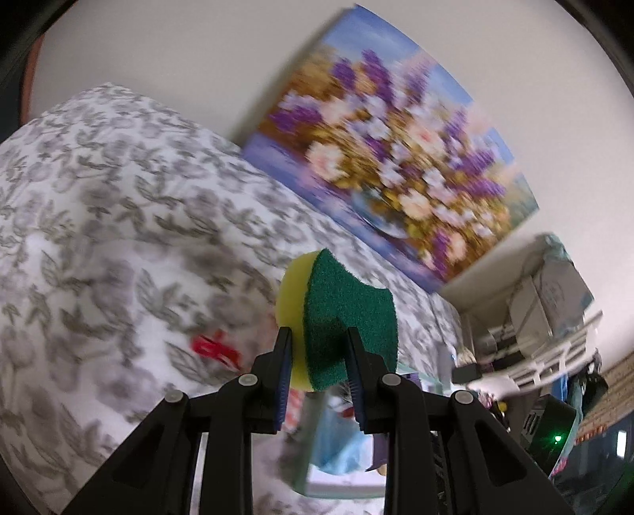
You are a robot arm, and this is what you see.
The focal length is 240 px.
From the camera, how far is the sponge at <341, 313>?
0.128 meters
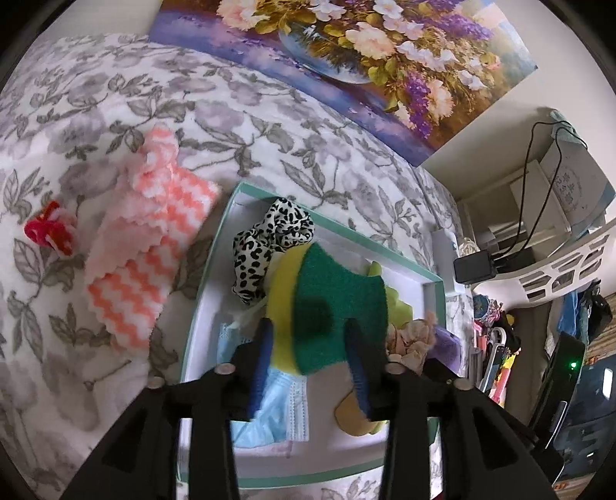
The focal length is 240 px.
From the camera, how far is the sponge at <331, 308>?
0.132 meters
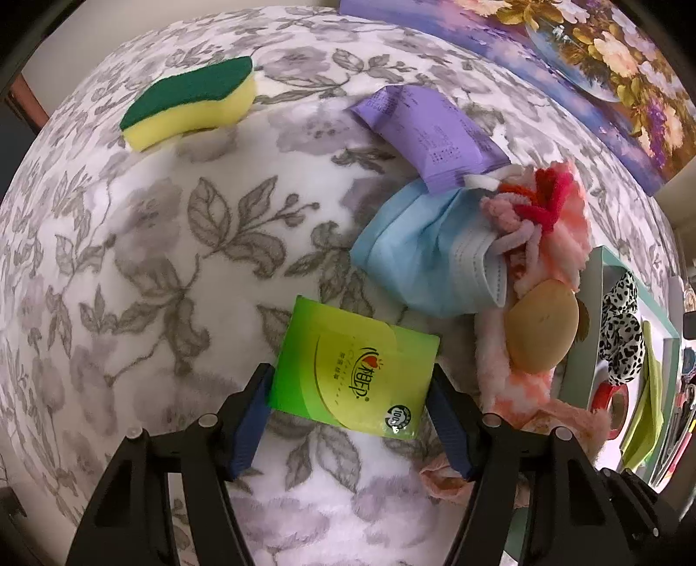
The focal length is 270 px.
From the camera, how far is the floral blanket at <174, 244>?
0.128 meters
